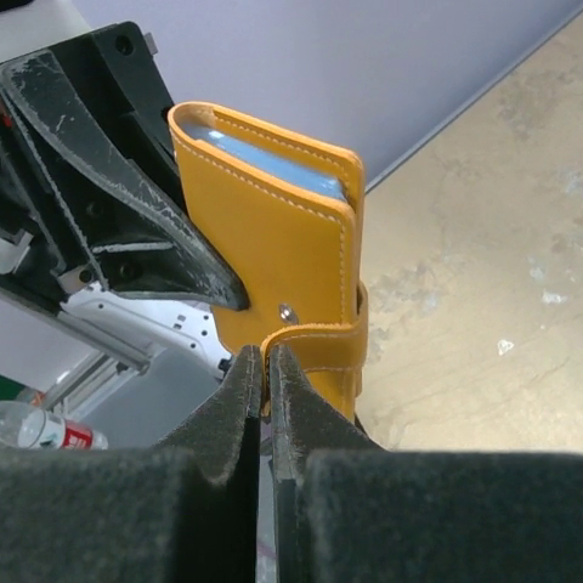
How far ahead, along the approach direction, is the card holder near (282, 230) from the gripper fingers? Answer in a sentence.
The remaining forward travel before the fingers are even with the card holder near (282, 230) is 0.025 meters.
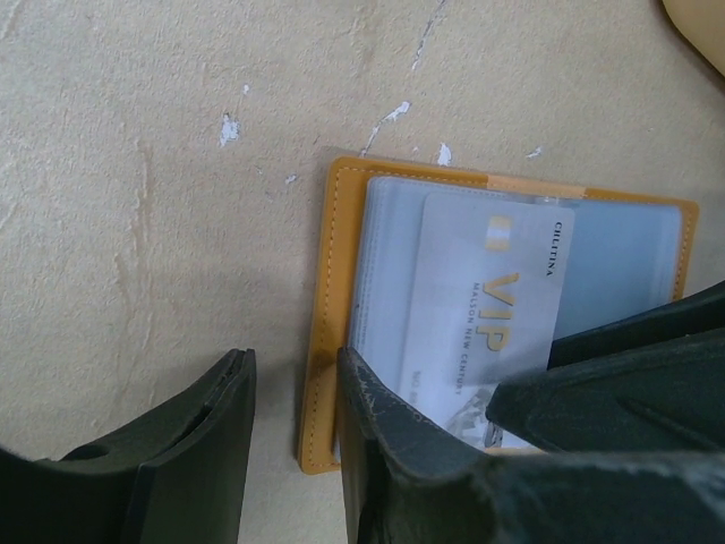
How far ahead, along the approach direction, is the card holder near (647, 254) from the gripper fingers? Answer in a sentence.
The remaining forward travel before the fingers are even with the card holder near (647, 254) is 0.047 meters.
